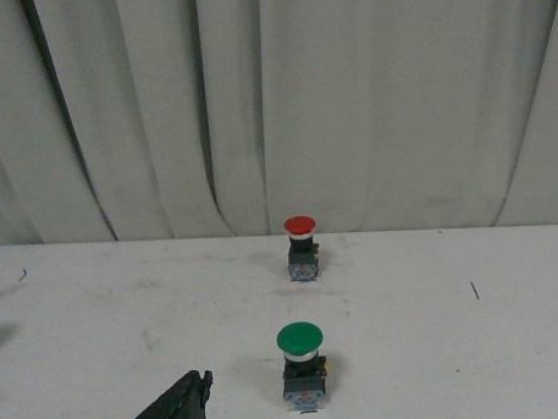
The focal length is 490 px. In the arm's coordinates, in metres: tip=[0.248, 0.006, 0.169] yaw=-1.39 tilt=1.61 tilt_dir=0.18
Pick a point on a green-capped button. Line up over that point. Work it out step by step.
Green-capped button: pixel (300, 337)
Where the gripper would land: below the image
Gap right in the image: about -0.050 m
Gap up in the image: about 0.245 m
Image right, in the arm's axes = (cos(yaw), sin(yaw)) = (cos(-1.39), sin(-1.39)) = (0.180, -0.984)
Image up, in the arm's axes = (-sin(yaw), cos(yaw)) = (0.984, 0.180)
Move = gap right * image right + gap up * image up = -0.050 * (0.180, -0.984) + 0.245 * (0.984, 0.180) = (0.232, 0.093) m
New position = tip + move = (0.248, 0.006) + (0.232, 0.093) = (0.480, 0.099) m
Length of the move = sqrt(0.232^2 + 0.093^2) = 0.250 m
Already lined up (within 0.02 m)? 0.250 >= 0.02, so no
